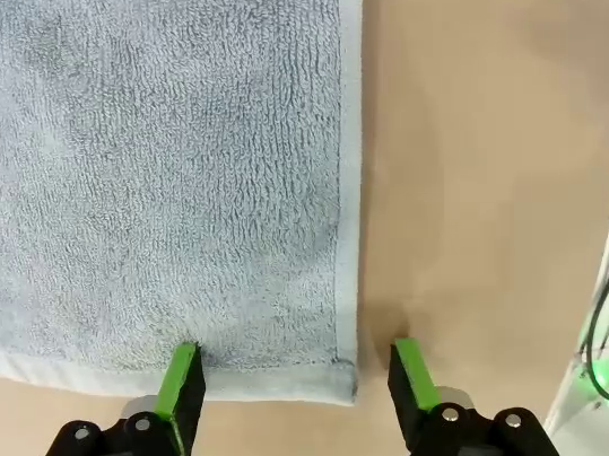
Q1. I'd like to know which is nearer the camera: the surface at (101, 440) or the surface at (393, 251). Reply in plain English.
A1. The surface at (101, 440) is nearer.

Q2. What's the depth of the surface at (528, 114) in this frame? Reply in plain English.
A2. The depth is 11.6 cm.

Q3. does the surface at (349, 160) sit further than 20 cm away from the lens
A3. no

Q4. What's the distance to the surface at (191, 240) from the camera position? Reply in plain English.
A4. Roughly 13.2 cm from the viewpoint.

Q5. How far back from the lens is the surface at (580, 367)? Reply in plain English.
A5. Looks like 31.7 cm.

